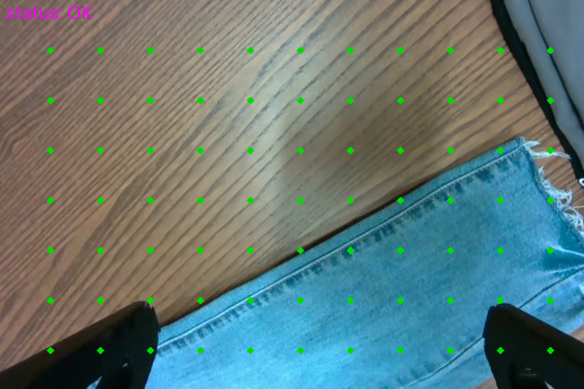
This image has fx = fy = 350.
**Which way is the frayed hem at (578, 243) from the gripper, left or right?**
Right.

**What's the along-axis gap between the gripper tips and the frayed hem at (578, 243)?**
Approximately 16.3 centimetres.

